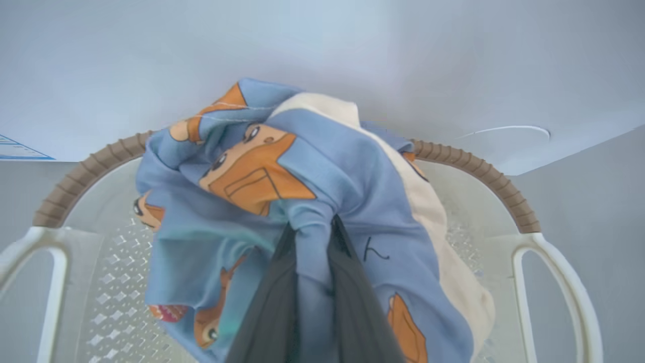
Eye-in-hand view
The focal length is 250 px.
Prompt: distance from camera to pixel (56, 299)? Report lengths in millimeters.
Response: 122 millimeters

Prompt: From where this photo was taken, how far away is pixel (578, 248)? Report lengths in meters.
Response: 0.294 meters

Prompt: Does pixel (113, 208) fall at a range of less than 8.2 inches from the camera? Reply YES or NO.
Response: YES

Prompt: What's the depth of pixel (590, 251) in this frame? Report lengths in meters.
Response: 0.293 meters

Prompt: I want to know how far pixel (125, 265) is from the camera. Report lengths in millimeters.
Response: 163 millimeters

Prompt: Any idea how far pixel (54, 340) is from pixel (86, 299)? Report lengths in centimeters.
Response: 2.3 centimeters

